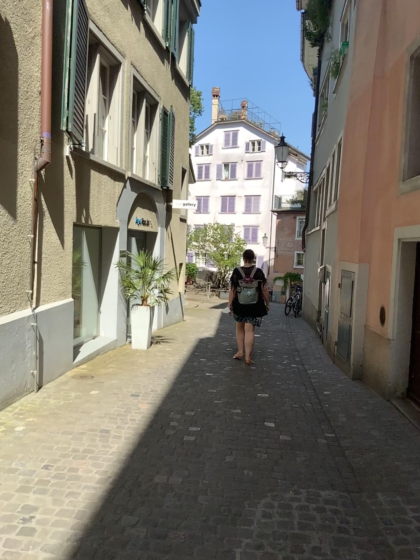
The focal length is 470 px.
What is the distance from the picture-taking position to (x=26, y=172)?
4.45 m

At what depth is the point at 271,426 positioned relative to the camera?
412 centimetres

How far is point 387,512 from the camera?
2.69 metres

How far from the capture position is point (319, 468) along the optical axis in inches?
129

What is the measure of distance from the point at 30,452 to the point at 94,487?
0.69m

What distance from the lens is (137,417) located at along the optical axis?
4.12 metres

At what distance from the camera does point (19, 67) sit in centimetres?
422

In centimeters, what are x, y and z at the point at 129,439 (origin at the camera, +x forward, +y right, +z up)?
(362, -63, -125)

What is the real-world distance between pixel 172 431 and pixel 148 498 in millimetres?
1163

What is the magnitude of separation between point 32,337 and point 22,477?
193 centimetres

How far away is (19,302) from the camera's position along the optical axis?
4414mm

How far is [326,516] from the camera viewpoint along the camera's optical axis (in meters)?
2.62

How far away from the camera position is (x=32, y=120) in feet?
15.0

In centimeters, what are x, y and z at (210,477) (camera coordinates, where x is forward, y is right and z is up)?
(305, -1, -129)

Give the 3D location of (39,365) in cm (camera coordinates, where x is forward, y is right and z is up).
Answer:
(479, -176, -89)
